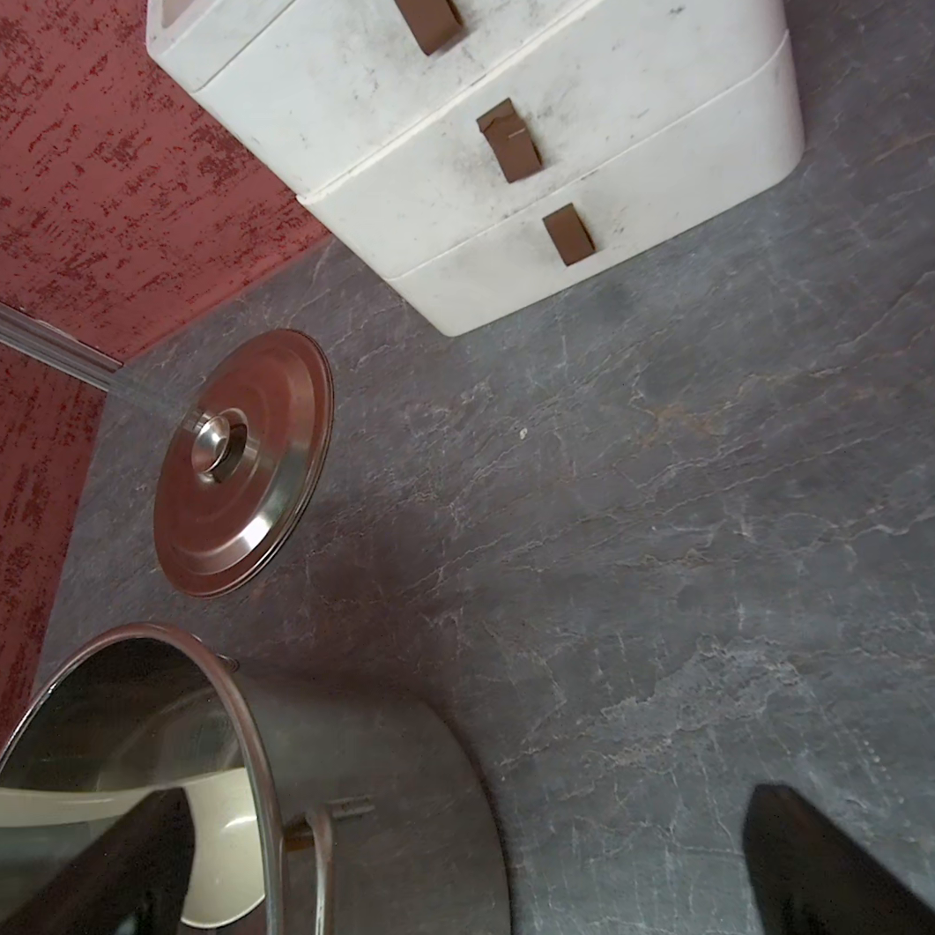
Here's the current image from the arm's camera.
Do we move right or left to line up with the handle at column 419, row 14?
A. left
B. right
A. left

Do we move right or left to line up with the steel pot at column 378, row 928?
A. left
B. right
A. left

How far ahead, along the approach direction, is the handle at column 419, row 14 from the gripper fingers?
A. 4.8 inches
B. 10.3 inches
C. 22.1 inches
B. 10.3 inches

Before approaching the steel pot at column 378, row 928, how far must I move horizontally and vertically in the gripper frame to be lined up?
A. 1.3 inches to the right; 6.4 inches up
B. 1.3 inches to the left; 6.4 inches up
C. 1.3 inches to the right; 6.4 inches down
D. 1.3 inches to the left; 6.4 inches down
D. 1.3 inches to the left; 6.4 inches down

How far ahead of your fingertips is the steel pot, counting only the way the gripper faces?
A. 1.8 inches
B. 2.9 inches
B. 2.9 inches

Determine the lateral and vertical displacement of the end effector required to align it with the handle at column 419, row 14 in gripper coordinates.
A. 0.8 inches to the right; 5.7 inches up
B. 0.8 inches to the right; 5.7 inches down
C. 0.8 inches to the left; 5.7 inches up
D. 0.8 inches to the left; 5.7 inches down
C. 0.8 inches to the left; 5.7 inches up

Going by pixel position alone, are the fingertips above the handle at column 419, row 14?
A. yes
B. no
B. no

